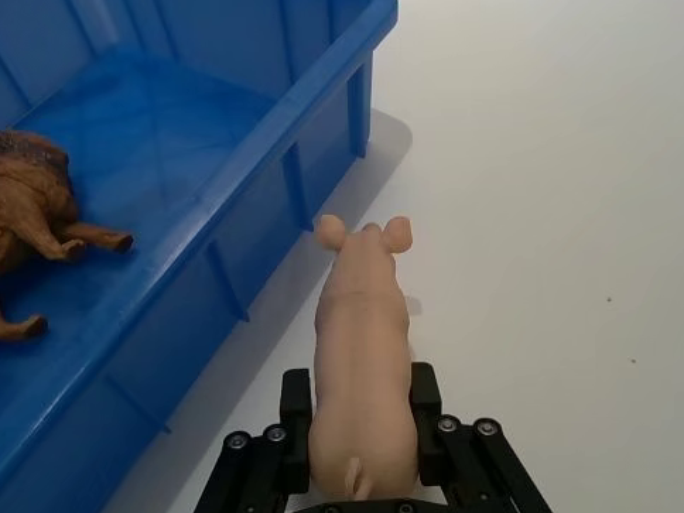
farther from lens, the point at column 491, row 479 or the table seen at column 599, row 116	the table seen at column 599, row 116
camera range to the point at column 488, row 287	219 millimeters
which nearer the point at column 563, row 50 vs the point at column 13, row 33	the point at column 13, row 33
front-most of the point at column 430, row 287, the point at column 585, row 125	the point at column 430, row 287
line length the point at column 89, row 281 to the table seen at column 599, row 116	244 millimeters
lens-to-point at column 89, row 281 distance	221 millimeters
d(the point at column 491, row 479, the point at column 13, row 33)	268 millimeters
